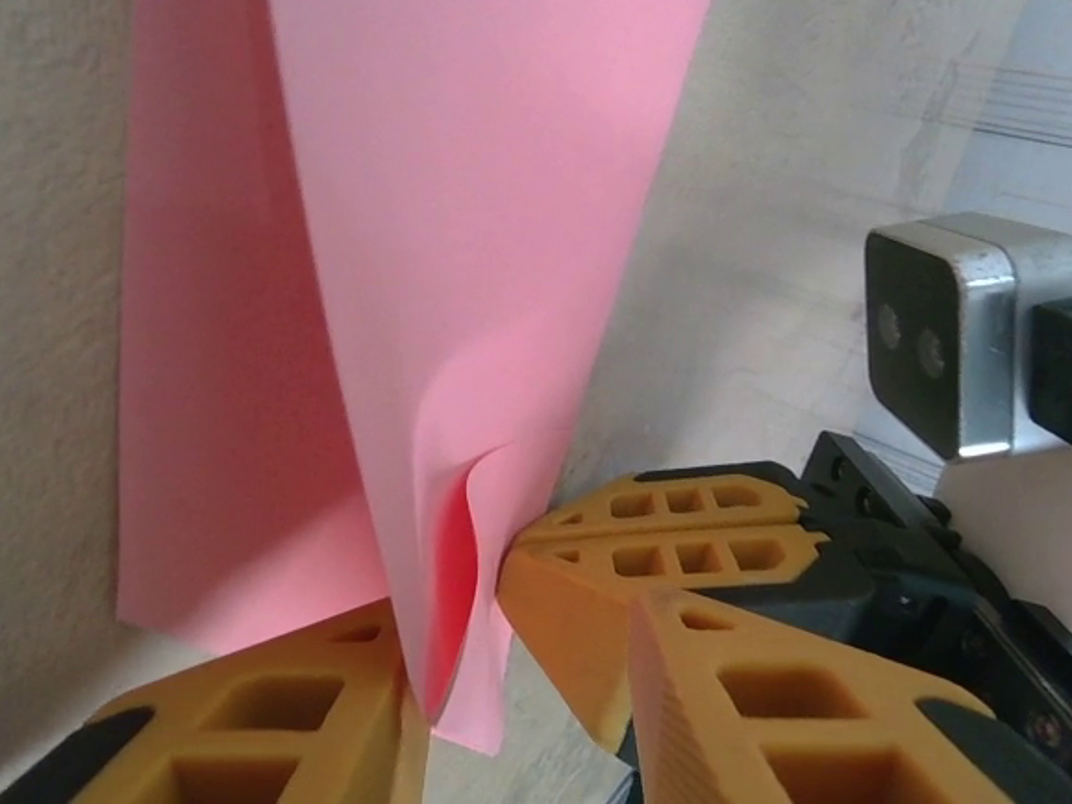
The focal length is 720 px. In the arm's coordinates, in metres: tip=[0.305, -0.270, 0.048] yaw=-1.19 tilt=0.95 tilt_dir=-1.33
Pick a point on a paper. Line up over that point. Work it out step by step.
Paper: at (473, 193)
Where the gripper would land: (388, 533)
Error right in the image ≈ 0.027 m
Error up in the image ≈ 0.043 m
Image right, in the arm's axes = (cos(yaw), sin(yaw)) = (cos(-1.19), sin(-1.19)) = (0.372, -0.928)
Image up, in the arm's axes = (-sin(yaw), cos(yaw)) = (0.928, 0.372)
Move = error right × image right + error up × image up = 0.027 × (0.372, -0.928) + 0.043 × (0.928, 0.372) = (0.050, -0.009) m
Goal = tip + move = (0.305, -0.270) + (0.050, -0.009) = (0.355, -0.279) m
Distance to move = √(0.050² + (-0.009)²) = 0.051 m
Already lined up (within 0.02 m)? 0.051 ≥ 0.02, so no
